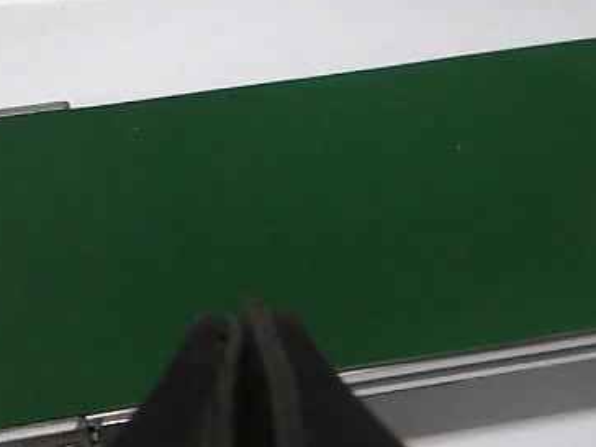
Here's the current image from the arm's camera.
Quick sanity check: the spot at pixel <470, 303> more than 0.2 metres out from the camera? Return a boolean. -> True
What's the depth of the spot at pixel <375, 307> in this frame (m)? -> 0.306 metres.
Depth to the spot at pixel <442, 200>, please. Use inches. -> 13.3 inches.
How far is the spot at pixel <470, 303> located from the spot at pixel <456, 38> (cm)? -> 24.0 centimetres.
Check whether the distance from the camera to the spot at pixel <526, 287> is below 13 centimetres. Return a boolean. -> False
